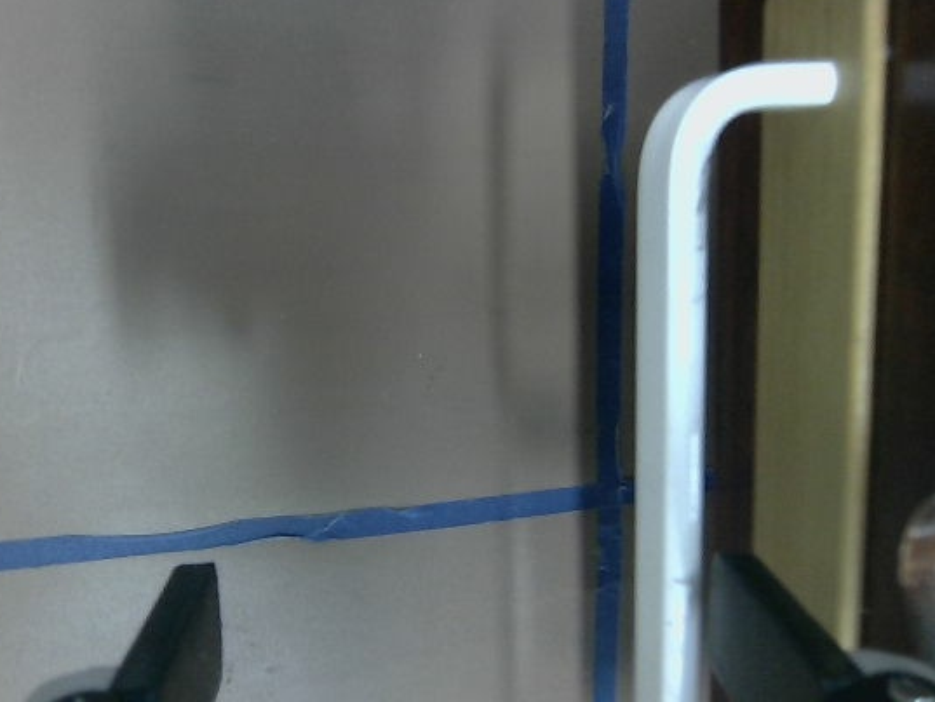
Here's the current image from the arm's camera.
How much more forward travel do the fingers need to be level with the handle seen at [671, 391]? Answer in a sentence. Along where the gripper points, the separation between its tips and the handle seen at [671, 391] is 0.035 meters.
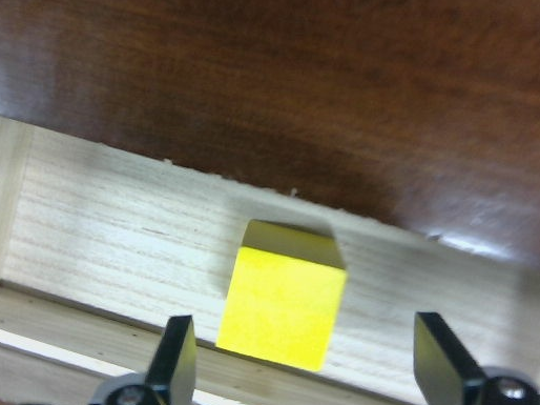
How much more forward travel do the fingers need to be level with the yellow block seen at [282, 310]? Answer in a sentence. Along where the gripper points, the separation between its tips and the yellow block seen at [282, 310] is 0.057 meters.
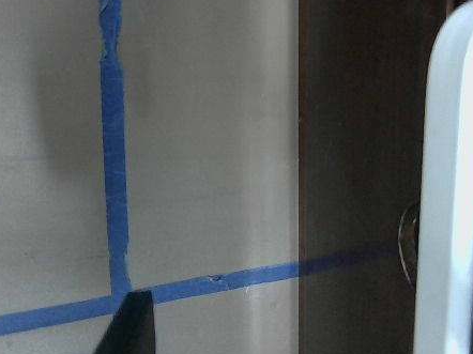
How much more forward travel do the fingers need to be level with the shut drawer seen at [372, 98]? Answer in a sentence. Along where the gripper points, the separation between its tips and the shut drawer seen at [372, 98] is 0.045 meters.
